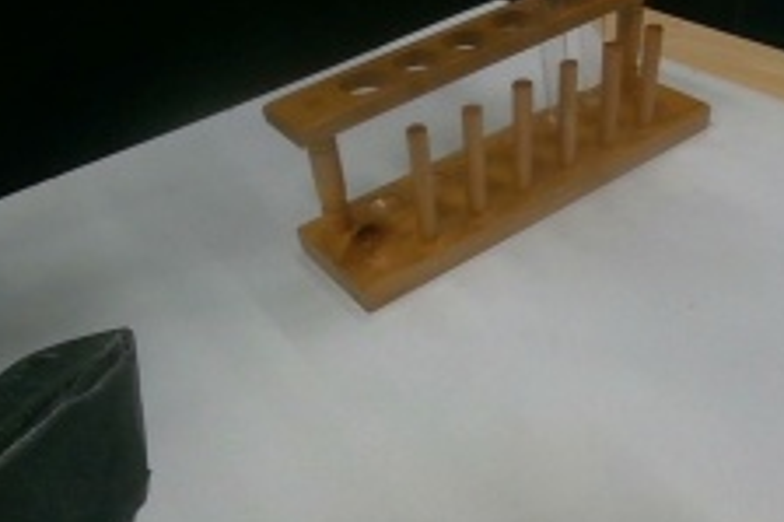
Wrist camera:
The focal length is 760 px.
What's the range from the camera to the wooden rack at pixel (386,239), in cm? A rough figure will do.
approx. 38cm
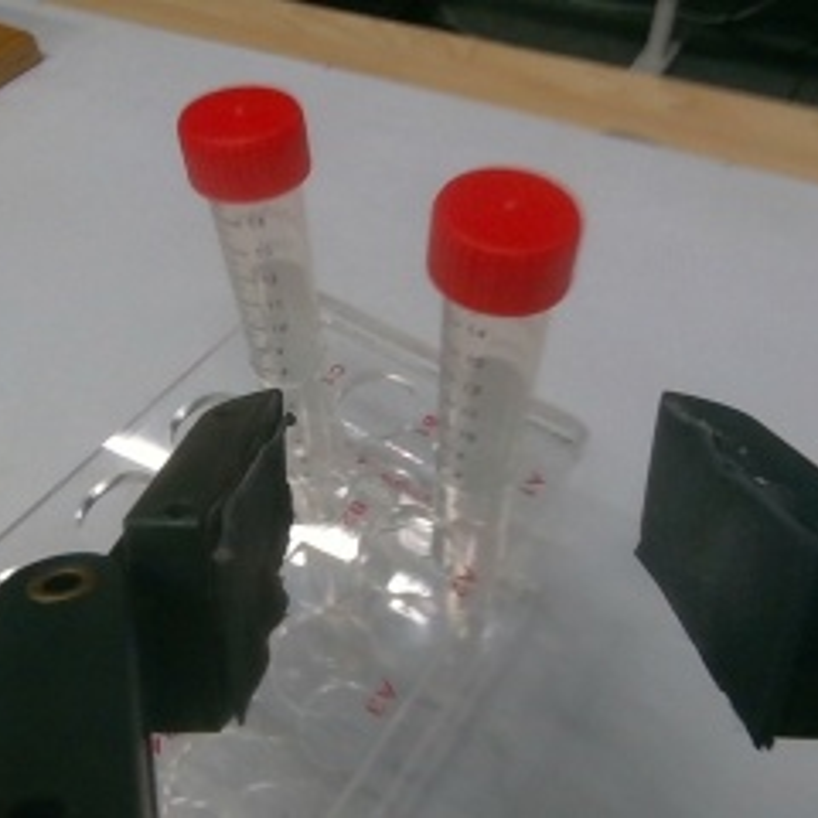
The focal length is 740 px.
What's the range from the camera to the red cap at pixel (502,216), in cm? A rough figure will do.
approx. 10cm
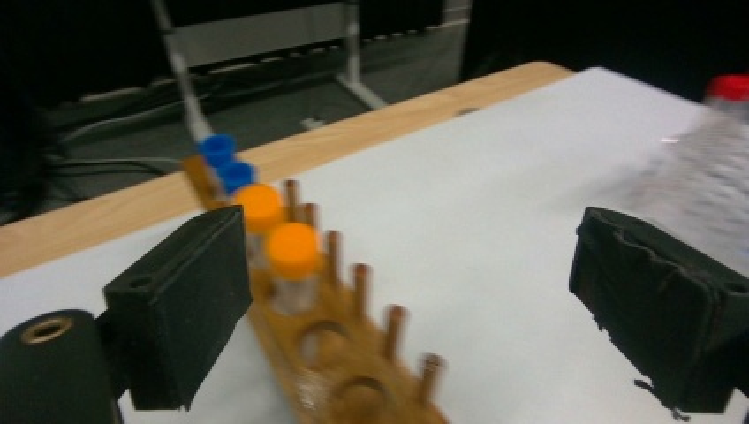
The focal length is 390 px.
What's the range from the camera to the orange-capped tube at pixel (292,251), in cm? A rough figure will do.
approx. 14cm
